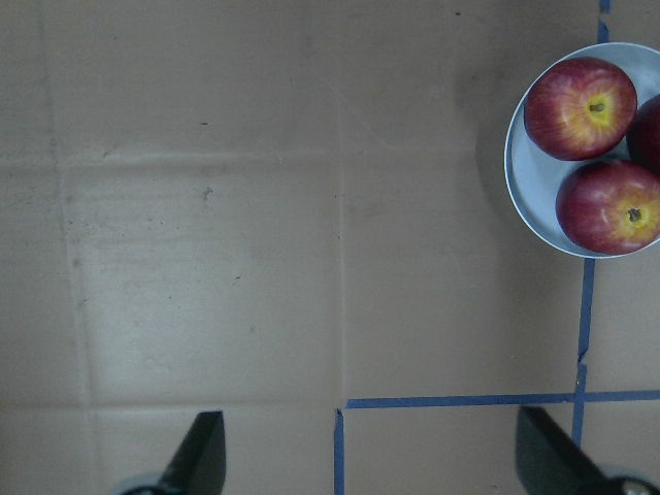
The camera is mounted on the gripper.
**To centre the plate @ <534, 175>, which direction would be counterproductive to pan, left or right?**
left

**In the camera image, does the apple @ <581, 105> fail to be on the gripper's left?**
yes

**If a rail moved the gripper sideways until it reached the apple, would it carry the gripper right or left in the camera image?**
right

